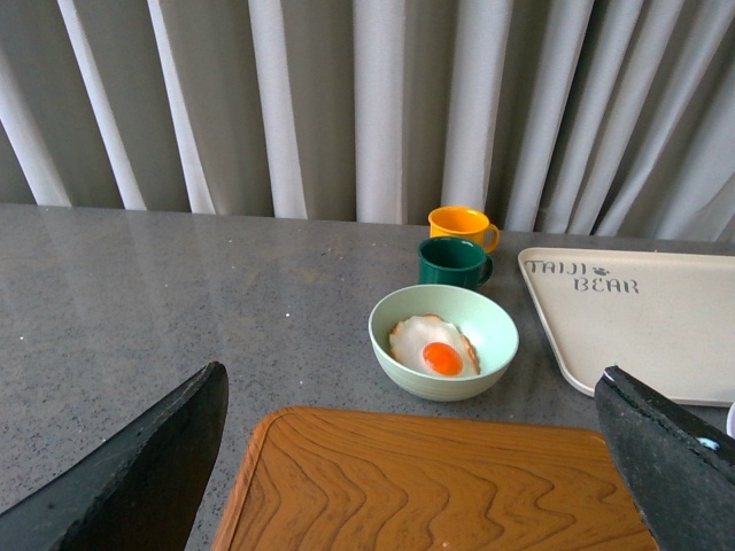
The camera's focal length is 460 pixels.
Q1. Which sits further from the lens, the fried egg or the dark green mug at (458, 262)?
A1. dark green mug

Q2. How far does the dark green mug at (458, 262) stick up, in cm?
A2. 7

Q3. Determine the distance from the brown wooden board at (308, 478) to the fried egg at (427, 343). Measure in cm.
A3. 17

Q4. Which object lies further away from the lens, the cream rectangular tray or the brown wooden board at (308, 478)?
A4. cream rectangular tray

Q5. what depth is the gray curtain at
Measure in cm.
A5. 59

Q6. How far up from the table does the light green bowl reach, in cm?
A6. 5

